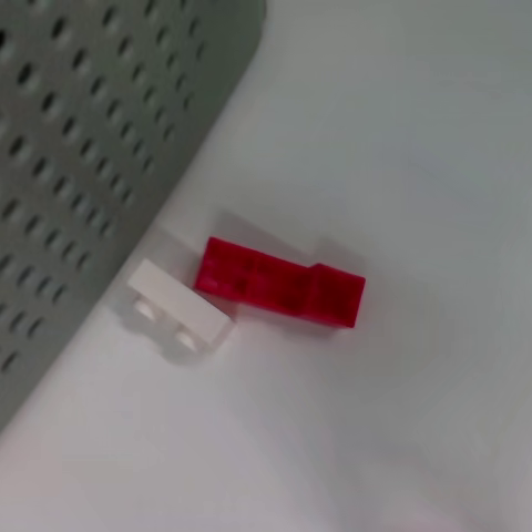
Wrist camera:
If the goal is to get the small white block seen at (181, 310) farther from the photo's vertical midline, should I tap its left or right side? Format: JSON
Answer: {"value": "right"}
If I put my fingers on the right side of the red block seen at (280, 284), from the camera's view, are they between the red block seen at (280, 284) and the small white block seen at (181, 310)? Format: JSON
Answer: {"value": "no"}
